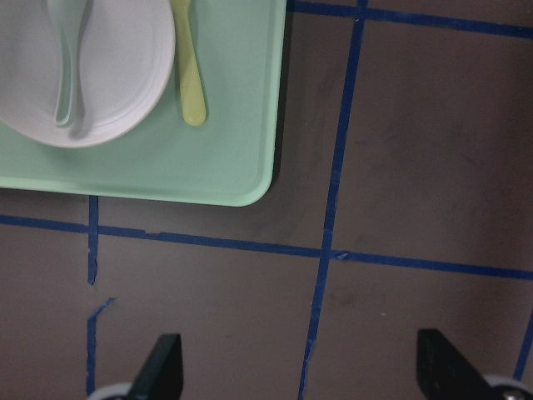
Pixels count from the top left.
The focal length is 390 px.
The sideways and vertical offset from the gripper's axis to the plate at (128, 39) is 142 mm to the left and 185 mm up.
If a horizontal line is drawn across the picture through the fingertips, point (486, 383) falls below it.
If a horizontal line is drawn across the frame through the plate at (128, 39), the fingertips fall below it.
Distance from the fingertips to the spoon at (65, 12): 356 mm.
